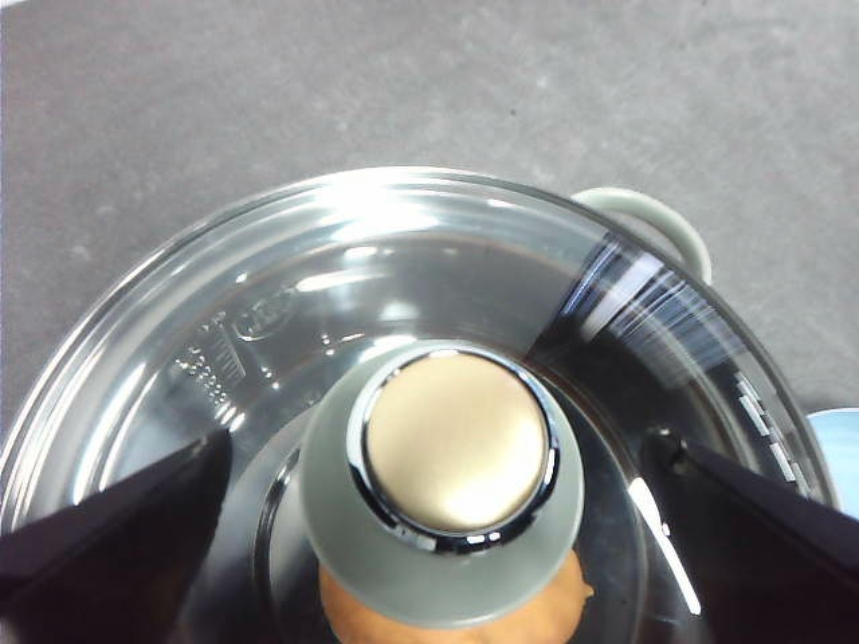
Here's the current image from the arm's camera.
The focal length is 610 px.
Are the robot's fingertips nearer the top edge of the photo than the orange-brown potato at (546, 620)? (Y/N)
Y

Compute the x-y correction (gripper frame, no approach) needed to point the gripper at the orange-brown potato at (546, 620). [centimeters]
Right by 3.6 centimeters; down by 9.5 centimeters

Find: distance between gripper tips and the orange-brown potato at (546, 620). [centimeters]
11.1 centimeters

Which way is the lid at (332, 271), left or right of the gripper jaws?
Left

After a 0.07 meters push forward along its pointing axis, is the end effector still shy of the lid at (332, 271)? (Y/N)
Y

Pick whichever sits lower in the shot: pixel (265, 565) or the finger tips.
Pixel (265, 565)

